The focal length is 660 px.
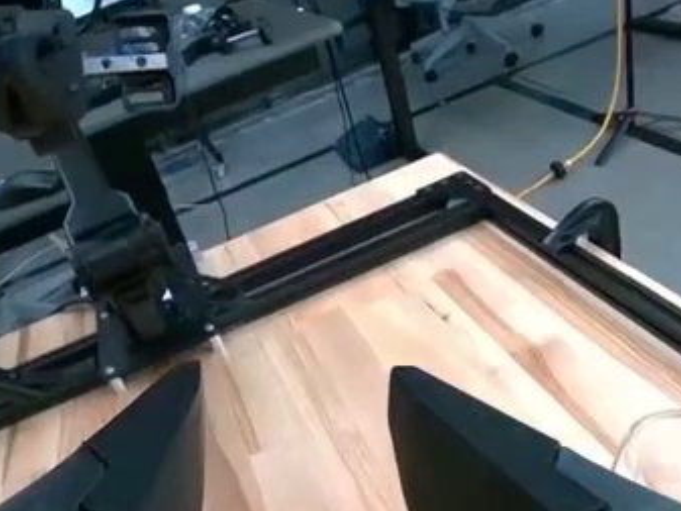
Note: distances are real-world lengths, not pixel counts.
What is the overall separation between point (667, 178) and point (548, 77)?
109.3cm

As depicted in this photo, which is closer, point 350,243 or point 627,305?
point 627,305

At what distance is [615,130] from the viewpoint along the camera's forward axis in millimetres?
2586

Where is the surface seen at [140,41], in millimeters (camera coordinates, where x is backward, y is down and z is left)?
(-389, -130, 122)

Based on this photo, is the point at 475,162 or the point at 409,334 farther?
the point at 475,162

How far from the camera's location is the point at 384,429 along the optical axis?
0.51 m

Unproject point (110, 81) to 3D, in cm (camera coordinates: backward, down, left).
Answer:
(-38.4, -10.5, 14.0)

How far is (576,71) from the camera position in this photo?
10.421ft

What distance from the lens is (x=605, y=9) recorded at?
3.74 metres

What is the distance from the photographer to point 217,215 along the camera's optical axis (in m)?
2.87

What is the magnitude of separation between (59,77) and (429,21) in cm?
351.9

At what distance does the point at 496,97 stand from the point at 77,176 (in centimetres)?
281.6

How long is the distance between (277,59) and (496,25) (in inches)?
119.78

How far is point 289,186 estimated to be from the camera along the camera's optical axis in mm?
2926

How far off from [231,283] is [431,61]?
10.012 feet

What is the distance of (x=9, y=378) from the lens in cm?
60.4

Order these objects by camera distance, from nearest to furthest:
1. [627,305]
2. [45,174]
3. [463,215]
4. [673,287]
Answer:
1. [627,305]
2. [463,215]
3. [45,174]
4. [673,287]

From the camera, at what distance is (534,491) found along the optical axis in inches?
2.65

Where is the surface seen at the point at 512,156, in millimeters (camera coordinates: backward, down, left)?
(-2653, -380, -650)

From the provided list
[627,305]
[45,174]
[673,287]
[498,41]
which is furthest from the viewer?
[498,41]

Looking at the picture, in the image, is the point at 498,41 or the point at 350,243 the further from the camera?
the point at 498,41

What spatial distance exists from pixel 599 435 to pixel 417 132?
2.70 m

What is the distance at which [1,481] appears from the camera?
55.0 centimetres
